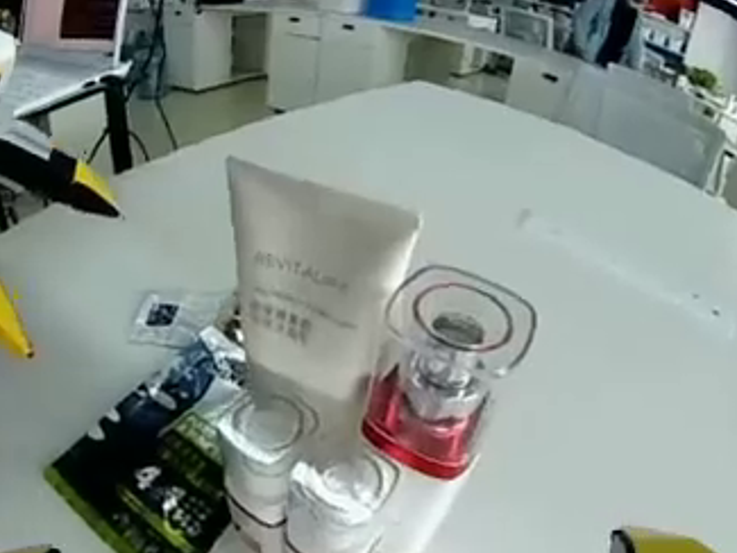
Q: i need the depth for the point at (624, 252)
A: ~52.9 cm.
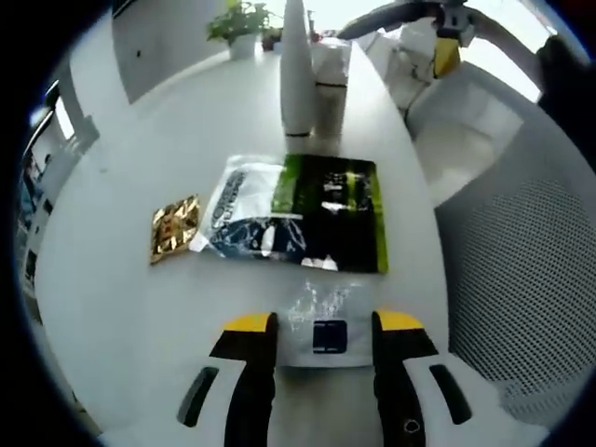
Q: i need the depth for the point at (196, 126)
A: ~24.9 cm.
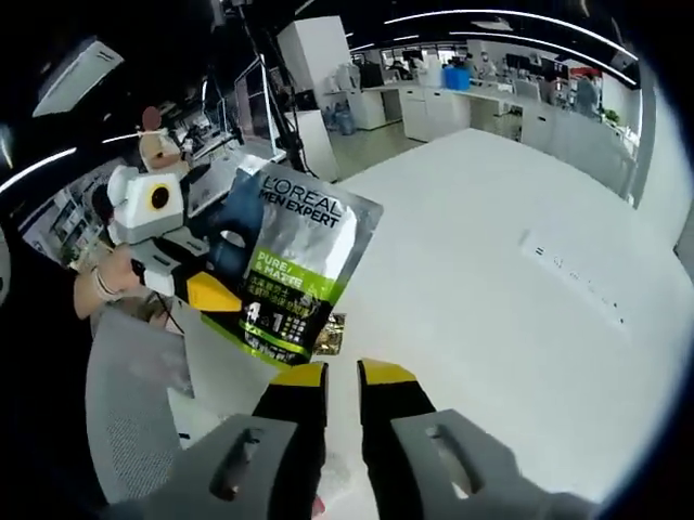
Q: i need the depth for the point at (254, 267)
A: ~16.4 cm.
